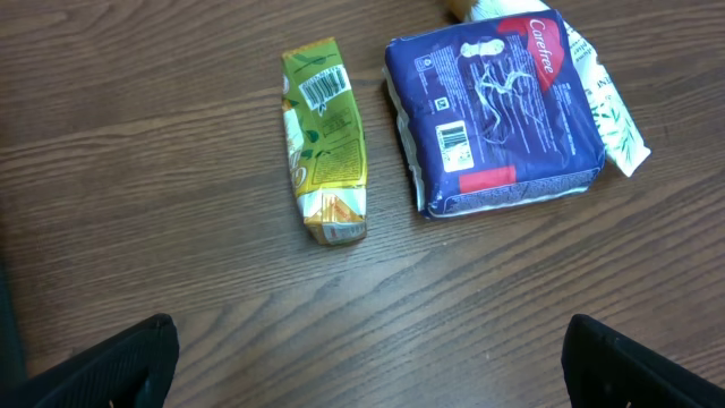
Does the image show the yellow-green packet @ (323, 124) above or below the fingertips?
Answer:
The yellow-green packet @ (323, 124) appears above the fingertips in the image.
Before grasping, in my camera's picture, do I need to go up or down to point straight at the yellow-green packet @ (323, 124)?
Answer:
It has to go up to point at the yellow-green packet @ (323, 124).
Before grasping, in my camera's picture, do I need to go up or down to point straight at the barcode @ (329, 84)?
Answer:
It has to go up to point at the barcode @ (329, 84).
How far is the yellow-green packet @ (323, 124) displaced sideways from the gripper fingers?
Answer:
Estimate: 2.7 cm left.
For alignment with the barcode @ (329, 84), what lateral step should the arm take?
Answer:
About 2.3 cm left.
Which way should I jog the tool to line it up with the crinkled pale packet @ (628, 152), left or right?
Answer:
I'm going with right.
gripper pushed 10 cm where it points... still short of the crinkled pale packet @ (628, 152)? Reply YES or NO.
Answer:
YES
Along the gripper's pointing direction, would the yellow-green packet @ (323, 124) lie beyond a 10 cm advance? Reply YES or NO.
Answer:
YES
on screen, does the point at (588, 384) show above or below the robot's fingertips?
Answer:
In the photo, the point at (588, 384) is below the robot's fingertips.
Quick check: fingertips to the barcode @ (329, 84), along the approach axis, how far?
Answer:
18.2 cm from the fingertips.
